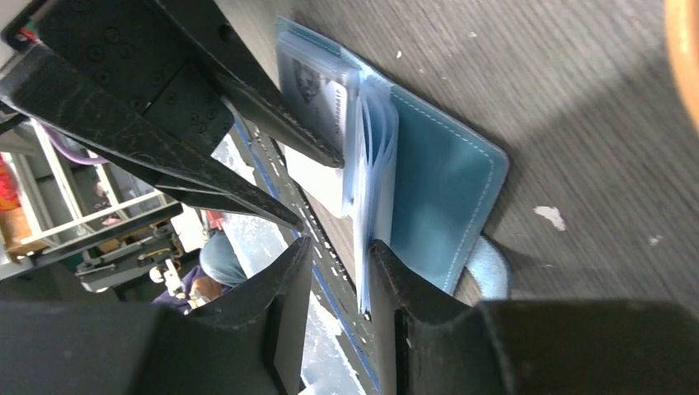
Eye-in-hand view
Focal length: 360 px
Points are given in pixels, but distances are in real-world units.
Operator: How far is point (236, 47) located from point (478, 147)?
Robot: 113 millimeters.
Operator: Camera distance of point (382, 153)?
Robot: 145 millimeters.
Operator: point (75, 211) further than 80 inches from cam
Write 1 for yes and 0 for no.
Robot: 1
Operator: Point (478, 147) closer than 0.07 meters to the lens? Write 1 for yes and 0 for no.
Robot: 0
